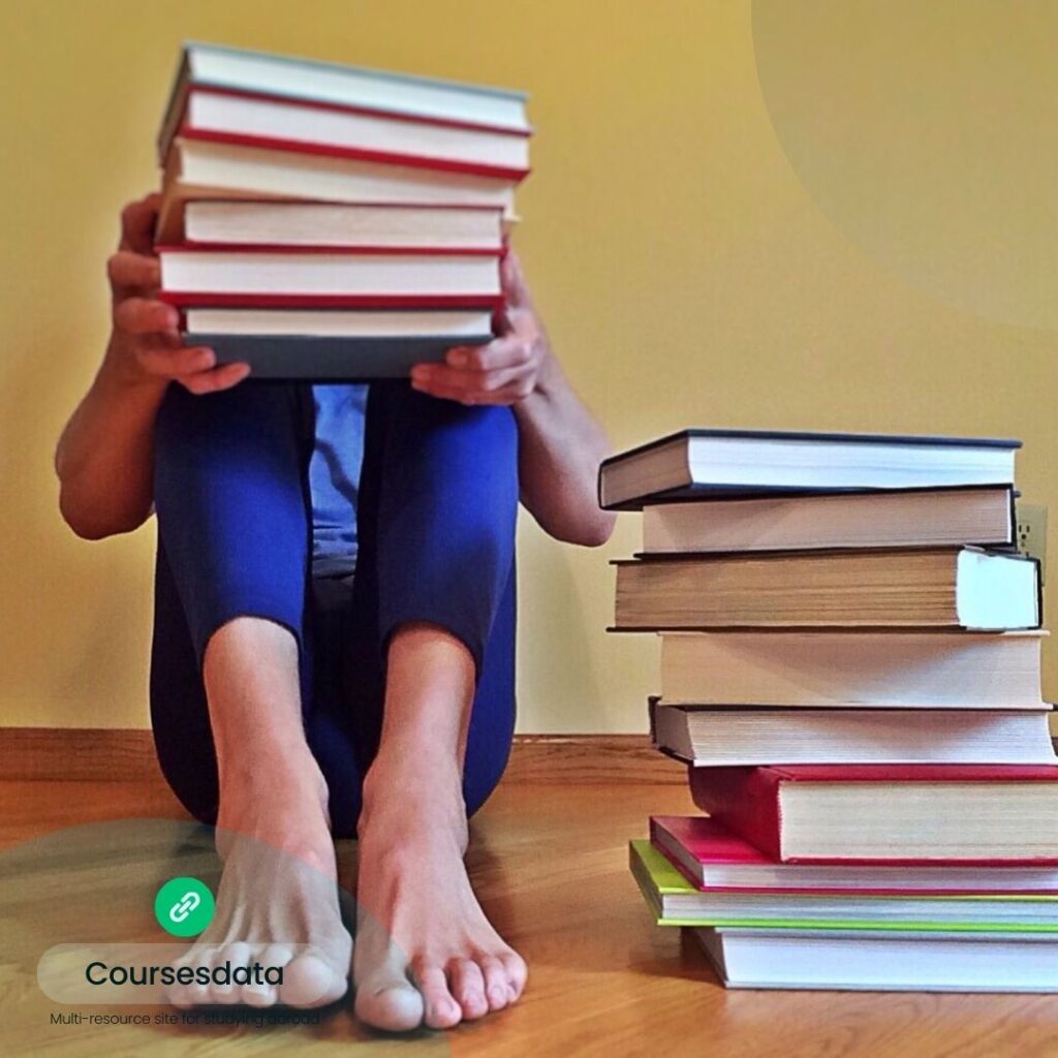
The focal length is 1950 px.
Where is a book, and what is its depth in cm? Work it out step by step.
Location: (831, 589)
Opposite edges: (618, 592), (1037, 589)
Apparent size = √((1037 - 618)² + (592 - 589)²) = 419 px
Actual size ≈ 25.4 cm
Distance = focal length × actual size / apparent size = 1950 × 25.4 / 419 = 118.2 cm
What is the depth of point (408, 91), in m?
1.06
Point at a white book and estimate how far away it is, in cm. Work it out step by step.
Location: (796, 465)
Opposite edges: (599, 471), (1012, 458)
Apparent size = √((1012 - 599)² + (471 - 458)²) = 413 px
Actual size ≈ 25.5 cm
Distance = focal length × actual size / apparent size = 1950 × 25.5 / 413 = 120.4 cm
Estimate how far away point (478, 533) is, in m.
1.28
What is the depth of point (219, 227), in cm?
106.2
